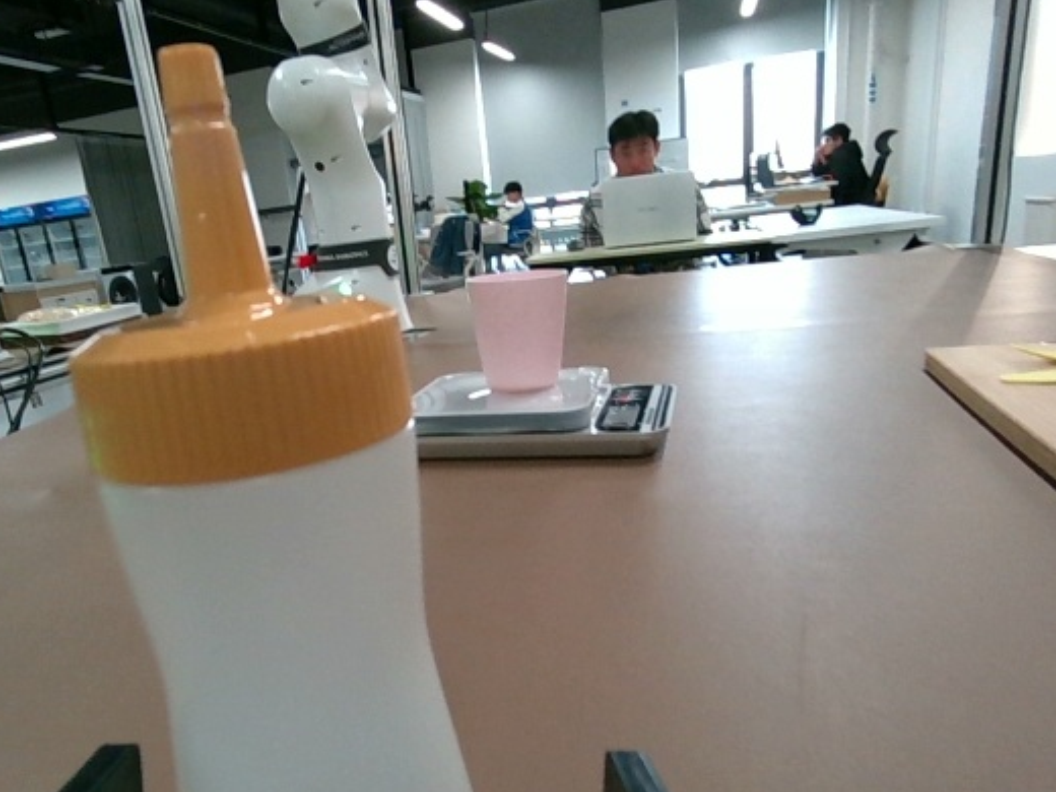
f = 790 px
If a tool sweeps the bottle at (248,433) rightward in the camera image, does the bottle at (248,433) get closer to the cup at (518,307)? yes
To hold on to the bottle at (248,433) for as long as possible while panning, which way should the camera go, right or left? left
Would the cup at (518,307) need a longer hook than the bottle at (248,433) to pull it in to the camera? yes
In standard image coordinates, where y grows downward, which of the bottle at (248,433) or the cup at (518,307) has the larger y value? the bottle
